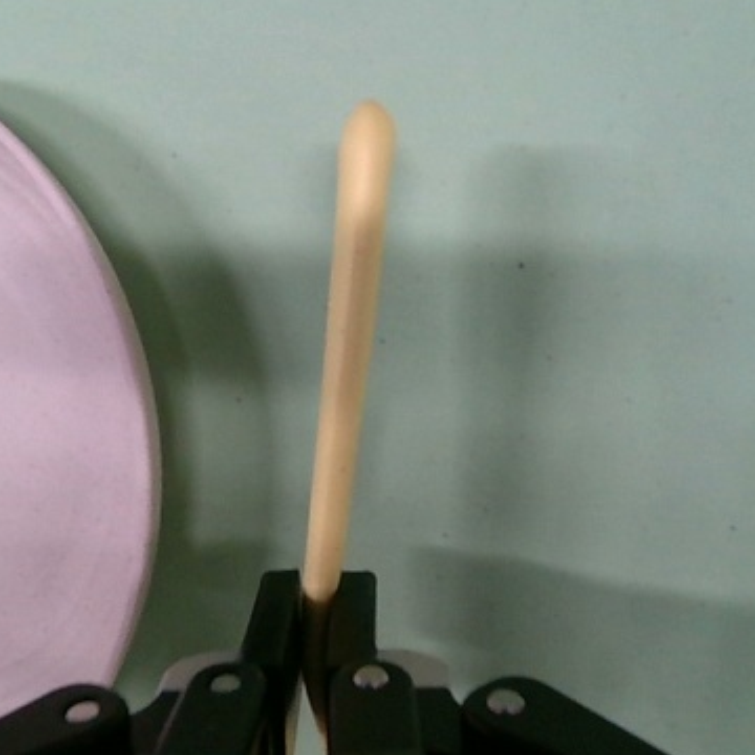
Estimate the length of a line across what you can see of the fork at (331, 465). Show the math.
Real size ≈ 10.3 cm
Edges: (306, 689), (372, 101)
Size in the image = √((372 − 306)² + (689 − 101)²) = 592 px
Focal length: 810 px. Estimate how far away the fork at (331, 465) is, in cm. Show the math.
Depth = focal length × real size / size in the image = 810 × 10.3 / 592 = 14.1 cm
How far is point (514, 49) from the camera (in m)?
0.169
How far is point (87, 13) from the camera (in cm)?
20.1
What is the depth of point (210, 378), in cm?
19.7
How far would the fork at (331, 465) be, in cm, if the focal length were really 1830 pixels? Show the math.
Depth = focal length × real size / size in the image = 1830 × 10.3 / 592 = 31.8 cm
